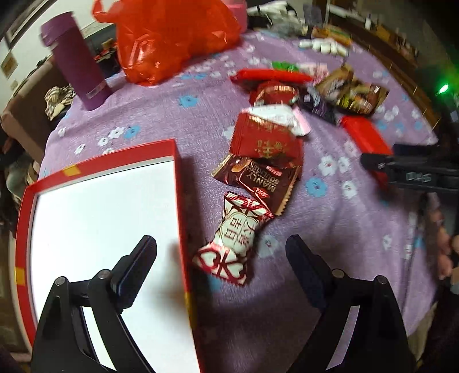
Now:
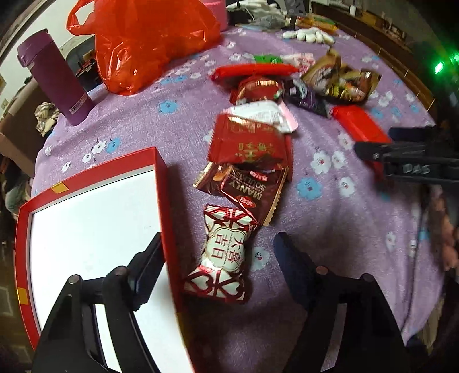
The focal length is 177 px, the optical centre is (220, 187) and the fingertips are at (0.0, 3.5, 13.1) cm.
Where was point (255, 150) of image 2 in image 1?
[272, 147]
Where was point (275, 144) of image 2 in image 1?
[289, 144]
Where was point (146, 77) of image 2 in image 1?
[167, 70]
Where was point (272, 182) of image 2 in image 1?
[284, 177]
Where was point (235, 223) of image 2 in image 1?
[251, 211]
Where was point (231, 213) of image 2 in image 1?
[249, 203]
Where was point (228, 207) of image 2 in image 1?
[247, 197]
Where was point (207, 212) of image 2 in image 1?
[227, 198]
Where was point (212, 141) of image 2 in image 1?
[233, 135]
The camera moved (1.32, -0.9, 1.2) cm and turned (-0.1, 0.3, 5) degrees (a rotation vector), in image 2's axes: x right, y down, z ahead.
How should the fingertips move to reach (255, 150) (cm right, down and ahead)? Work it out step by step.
Match in image 1: (272, 147)
Lens distortion: too large to triangulate
Estimated depth ≈ 13.1 cm
Right of the camera ≈ 2.7 cm
Down from the camera ≈ -2.9 cm
From the fingertips = (right, down, depth) − fingertips = (2.7, -2.9, 13.1) − (0.0, 3.5, 13.1) = (2.7, -6.4, 0.0) cm
Is that point where the fingertips would close? no
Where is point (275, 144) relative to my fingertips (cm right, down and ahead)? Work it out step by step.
Match in image 1: (289, 144)
Lens distortion: small
Corrected for the turn = (289, 144) rotated by (0.1, -0.3, -5) degrees = (284, 138)
Parallax in x = 284 − 275 = 9 px, too small to triangulate
Estimated depth ≈ 13.4 cm
Right of the camera ≈ 4.4 cm
Down from the camera ≈ -3.5 cm
From the fingertips = (right, down, depth) − fingertips = (4.4, -3.5, 13.4) − (0.0, 3.5, 13.1) = (4.4, -7.0, 0.3) cm
Is that point where the fingertips would close? no
